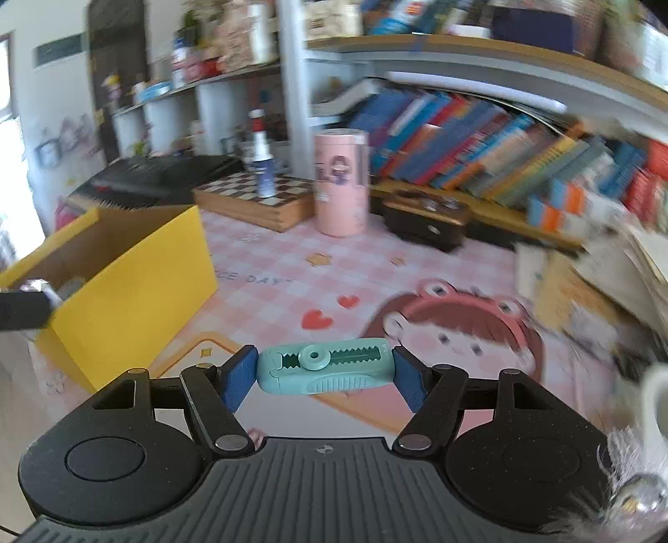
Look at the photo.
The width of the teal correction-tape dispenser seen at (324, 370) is 2.1cm.
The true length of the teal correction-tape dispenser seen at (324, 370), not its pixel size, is 5.7cm.
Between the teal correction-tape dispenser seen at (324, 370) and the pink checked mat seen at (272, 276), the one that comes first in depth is the teal correction-tape dispenser.
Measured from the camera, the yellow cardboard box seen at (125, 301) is 25.0cm away.
